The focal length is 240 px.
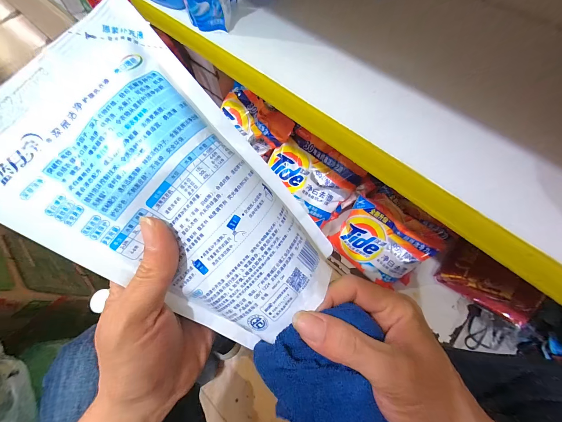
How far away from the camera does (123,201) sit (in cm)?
13.9

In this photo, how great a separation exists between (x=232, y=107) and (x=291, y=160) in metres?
0.239

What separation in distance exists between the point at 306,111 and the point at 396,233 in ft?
1.159

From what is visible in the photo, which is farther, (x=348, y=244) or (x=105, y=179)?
(x=348, y=244)

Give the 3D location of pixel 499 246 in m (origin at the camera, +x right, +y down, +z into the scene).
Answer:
(0.228, 0.037, 0.252)

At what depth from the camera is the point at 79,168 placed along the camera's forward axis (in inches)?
5.19

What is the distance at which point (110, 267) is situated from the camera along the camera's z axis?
0.483ft

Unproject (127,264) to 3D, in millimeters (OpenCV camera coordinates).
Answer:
(-96, 34, 150)

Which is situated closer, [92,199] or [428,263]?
[92,199]

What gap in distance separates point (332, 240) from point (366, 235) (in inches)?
4.33

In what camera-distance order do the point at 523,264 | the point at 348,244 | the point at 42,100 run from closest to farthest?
1. the point at 42,100
2. the point at 523,264
3. the point at 348,244

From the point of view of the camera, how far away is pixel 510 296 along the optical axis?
18.95 inches

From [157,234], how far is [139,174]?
3.6 centimetres

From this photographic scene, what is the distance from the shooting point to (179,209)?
0.146 m

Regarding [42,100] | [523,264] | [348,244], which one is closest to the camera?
[42,100]

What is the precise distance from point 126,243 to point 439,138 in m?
0.526

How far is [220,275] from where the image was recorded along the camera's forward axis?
153mm

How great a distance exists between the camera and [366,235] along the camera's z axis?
562mm

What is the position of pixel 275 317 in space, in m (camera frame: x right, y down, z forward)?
(-0.004, 0.070, 0.160)

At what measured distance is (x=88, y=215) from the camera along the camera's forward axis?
13.6 centimetres

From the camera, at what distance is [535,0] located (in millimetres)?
492

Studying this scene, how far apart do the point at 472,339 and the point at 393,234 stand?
0.990 feet

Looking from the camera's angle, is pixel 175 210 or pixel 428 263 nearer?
pixel 175 210
